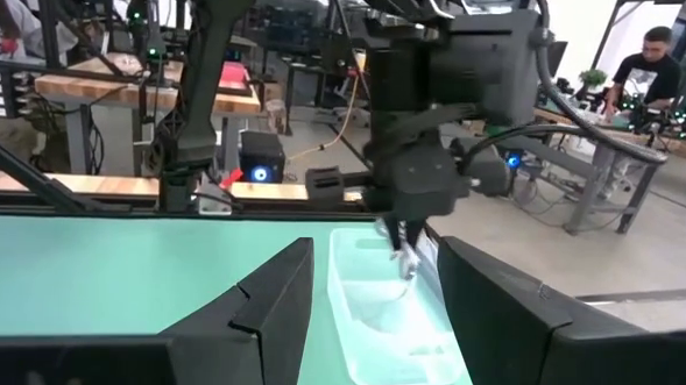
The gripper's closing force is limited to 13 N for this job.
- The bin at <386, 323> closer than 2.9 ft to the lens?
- yes
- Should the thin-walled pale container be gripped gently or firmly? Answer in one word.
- Gently
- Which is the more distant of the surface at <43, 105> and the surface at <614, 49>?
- the surface at <614, 49>
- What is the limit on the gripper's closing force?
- The closing force is limited to 13 N.
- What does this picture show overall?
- A wrist camera looks past two dark gripper fingers at a green work surface, with another robot arm reaching over a pale container in a busy workshop.
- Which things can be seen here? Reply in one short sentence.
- There are robot arms, a pale open container, a green work surface, wooden-topped tables, cables and people in the background.
